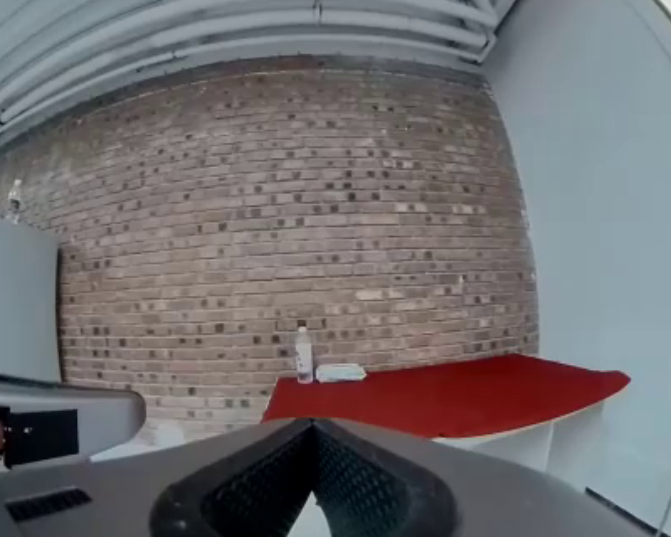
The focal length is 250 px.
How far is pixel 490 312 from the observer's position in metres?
1.202

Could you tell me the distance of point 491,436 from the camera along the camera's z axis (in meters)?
0.468

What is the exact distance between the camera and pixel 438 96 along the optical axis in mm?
1378

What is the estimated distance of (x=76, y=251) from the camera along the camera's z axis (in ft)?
3.305

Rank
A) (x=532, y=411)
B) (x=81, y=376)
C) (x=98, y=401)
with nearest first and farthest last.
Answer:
(x=98, y=401), (x=532, y=411), (x=81, y=376)

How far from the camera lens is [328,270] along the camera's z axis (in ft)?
3.742

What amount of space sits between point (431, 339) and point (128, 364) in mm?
1496

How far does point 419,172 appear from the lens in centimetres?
127.0

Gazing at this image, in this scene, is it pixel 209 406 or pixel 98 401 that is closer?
pixel 98 401

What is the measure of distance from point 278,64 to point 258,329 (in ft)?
4.973

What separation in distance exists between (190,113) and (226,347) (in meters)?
1.288

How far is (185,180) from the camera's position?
1133 millimetres

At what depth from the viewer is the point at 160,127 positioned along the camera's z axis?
1.164 metres

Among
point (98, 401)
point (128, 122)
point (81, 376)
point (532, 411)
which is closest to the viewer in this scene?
point (98, 401)

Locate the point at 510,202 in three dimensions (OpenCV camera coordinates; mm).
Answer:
(1000, -389, 1317)

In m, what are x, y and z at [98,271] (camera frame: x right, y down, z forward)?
(-1.234, -0.013, 1.011)

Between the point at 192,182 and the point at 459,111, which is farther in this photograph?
the point at 459,111

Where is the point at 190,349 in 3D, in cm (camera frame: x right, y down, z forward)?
(-66.4, 36.5, 101.8)

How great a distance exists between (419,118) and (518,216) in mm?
780

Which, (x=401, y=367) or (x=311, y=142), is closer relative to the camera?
(x=401, y=367)

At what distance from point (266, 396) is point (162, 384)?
0.524 m

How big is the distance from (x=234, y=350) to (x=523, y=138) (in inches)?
76.93

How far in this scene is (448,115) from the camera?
4.465ft
